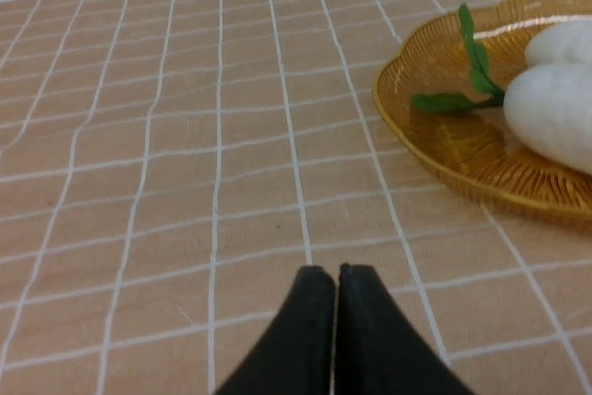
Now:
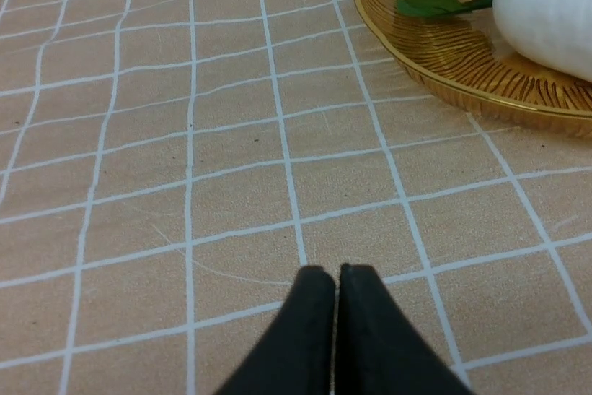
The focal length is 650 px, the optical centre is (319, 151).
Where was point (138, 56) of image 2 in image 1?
[167, 141]
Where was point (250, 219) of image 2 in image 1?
[272, 303]
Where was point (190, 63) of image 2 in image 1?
[216, 150]
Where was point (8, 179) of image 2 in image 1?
[41, 259]
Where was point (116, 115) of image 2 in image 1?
[145, 198]
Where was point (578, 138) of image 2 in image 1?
[588, 232]
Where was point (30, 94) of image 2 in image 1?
[63, 175]
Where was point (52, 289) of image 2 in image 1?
[80, 367]
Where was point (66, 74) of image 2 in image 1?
[99, 157]
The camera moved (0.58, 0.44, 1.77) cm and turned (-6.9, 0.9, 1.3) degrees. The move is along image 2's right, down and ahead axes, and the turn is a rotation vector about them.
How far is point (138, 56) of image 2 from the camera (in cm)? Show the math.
Match in image 1: (167, 141)
Lens distortion: small
Corrected for the turn = (167, 141) rotated by (6.9, -0.9, -1.3) degrees = (154, 66)
Disparity in x = 154 - 138 = 16 px
Pixels from centre = 154 - 319 = -165 px
Depth = (focal length · move right - pixels from centre · move ahead) / disparity = (650 · 0.58 - (-165) · 1.77) / 16 = (377 - (-292.05)) / 16 = 669.05 / 16 = 41.8 cm
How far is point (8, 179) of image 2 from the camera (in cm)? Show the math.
Match in image 1: (41, 259)
Lens distortion: small
Corrected for the turn = (41, 259) rotated by (6.9, -0.9, -1.3) degrees = (34, 187)
Disparity in x = 34 - 8 = 26 px
Pixels from centre = 34 - 319 = -285 px
Depth = (focal length · move right - pixels from centre · move ahead) / disparity = (650 · 0.58 - (-285) · 1.77) / 26 = (377 - (-504.45)) / 26 = 881.45 / 26 = 33.9 cm
